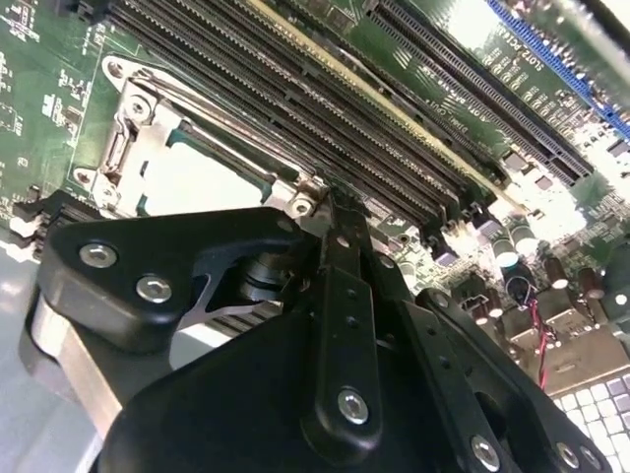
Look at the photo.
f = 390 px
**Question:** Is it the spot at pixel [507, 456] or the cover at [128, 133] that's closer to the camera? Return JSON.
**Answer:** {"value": "spot at pixel [507, 456]"}

